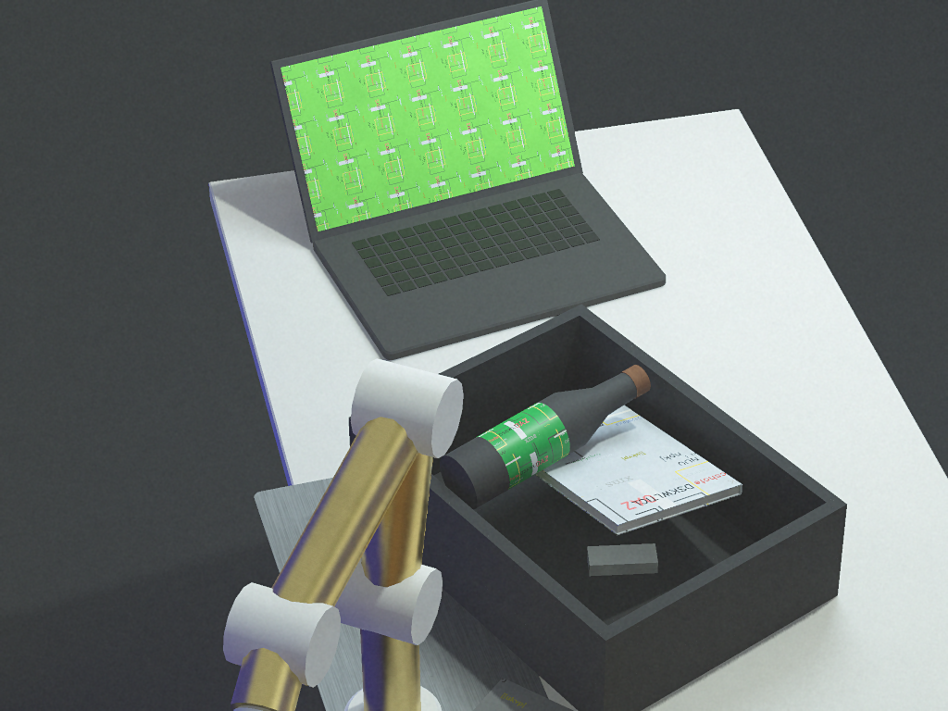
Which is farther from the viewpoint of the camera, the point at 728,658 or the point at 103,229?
the point at 103,229

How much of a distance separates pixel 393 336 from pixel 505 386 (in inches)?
8.44

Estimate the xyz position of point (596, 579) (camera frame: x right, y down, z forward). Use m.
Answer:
(0.121, 0.221, 2.664)

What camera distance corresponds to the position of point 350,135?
10.171ft

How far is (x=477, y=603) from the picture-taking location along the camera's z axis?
8.563ft

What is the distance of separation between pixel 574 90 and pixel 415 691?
2.560m

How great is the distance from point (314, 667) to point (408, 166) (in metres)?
1.019

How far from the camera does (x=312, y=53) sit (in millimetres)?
3077

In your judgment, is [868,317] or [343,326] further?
[868,317]

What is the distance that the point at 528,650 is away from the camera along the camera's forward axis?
8.405 feet

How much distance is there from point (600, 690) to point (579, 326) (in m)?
0.479

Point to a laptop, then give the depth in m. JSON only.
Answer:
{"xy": [452, 180], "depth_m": 3.147}

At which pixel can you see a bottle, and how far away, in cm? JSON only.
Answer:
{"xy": [536, 438], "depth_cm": 261.9}

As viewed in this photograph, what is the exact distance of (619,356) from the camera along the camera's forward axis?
277.4cm

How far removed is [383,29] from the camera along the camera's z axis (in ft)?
16.518

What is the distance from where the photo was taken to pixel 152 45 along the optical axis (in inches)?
196.67

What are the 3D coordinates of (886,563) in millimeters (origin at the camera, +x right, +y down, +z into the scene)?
(411, 207, 2684)

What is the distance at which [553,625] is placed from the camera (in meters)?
2.501

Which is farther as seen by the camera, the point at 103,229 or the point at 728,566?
the point at 103,229
